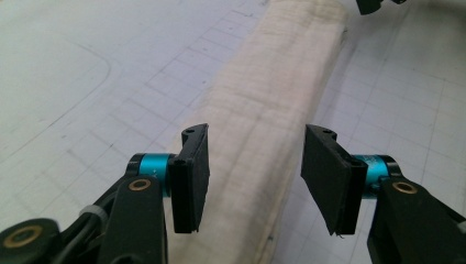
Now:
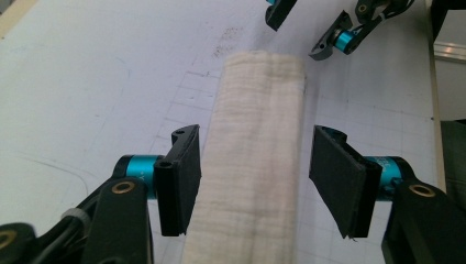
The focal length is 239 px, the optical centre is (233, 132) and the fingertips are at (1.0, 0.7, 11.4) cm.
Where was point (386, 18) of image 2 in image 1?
out of view
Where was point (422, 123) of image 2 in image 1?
[465, 97]
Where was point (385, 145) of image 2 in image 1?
[414, 119]
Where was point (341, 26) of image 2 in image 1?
out of view
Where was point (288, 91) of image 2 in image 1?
[325, 35]
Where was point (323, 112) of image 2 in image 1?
[352, 73]
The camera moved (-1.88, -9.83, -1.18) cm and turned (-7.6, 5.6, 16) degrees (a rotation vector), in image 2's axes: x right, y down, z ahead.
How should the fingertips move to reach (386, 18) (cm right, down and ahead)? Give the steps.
In image 1: out of view, so can't triangulate
Depth by eye ≈ 19.6 cm
Right of the camera ≈ 12.7 cm
Down from the camera ≈ -9.4 cm
From the fingertips = (right, down, depth) − fingertips = (12.7, -9.4, 19.6) − (1.0, 0.7, 11.4) = (11.7, -10.1, 8.2) cm
Between the fingers? no
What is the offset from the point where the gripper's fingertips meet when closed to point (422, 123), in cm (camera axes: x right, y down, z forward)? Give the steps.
In image 1: (465, 97)
Lens distortion: small
Corrected for the turn = (465, 97) rotated by (7.6, -5.6, -16) degrees = (411, 11)
Parallax in y = 11 − 123 = -112 px
Pixels from centre = 11 − 132 = -121 px
Depth = (focal length × move down − pixels from centre × move ahead) ÷ parallax = (239 × (-9.83) − (-121) × (-1.18)) ÷ (-112) = (-2349.37 − 142.78) ÷ (-112) = -2492.15 ÷ (-112) = 22.3 cm
Right of the camera ≈ 17.9 cm
Down from the camera ≈ -0.8 cm
From the fingertips = (right, down, depth) − fingertips = (17.9, -0.8, 22.3) − (1.0, 0.7, 11.4) = (16.9, -1.5, 10.9) cm
Between the fingers? no
